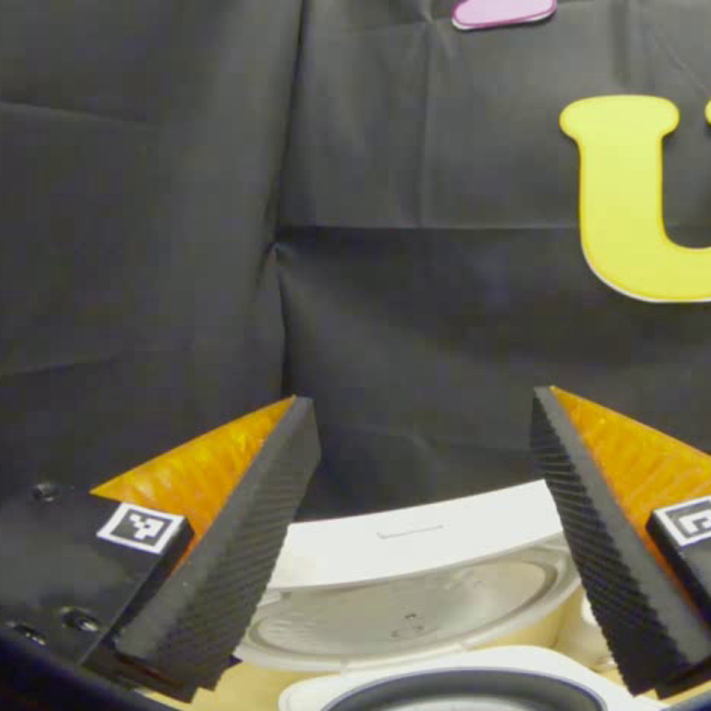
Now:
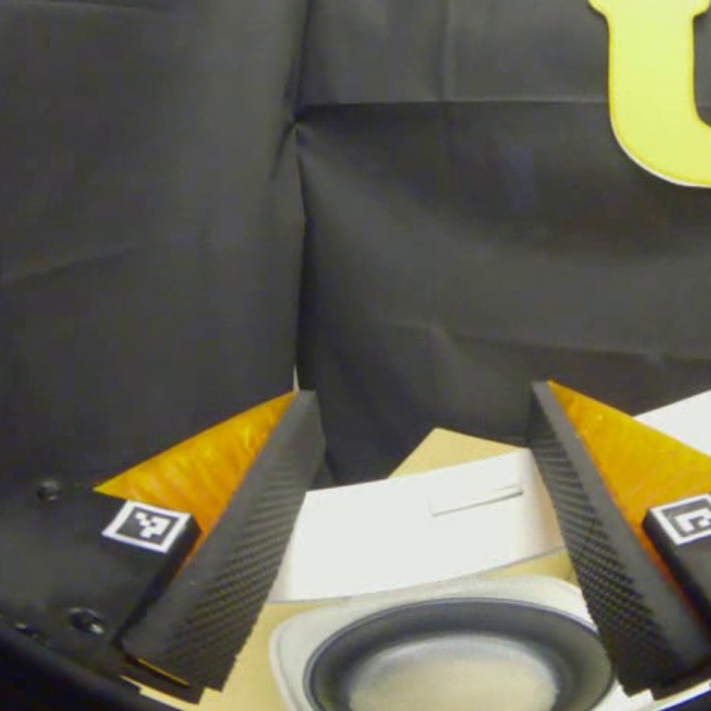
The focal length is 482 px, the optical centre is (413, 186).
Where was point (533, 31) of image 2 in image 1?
[506, 155]
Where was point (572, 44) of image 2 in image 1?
[544, 169]
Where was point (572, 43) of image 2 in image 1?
[544, 167]
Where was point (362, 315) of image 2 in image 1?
[340, 426]
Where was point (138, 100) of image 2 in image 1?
[121, 211]
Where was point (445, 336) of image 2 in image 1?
[424, 447]
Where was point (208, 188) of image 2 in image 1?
[187, 300]
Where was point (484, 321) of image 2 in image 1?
[463, 433]
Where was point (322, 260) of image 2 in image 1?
[300, 373]
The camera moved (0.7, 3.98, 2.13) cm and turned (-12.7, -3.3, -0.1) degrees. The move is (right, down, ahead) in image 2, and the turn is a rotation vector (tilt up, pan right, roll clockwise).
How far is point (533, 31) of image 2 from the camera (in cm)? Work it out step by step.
Same point in image 1: (506, 155)
Lens distortion: too large to triangulate
Estimated depth ≈ 58.3 cm
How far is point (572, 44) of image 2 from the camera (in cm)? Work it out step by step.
Same point in image 1: (544, 169)
Lens distortion: too large to triangulate
Estimated depth ≈ 56.0 cm
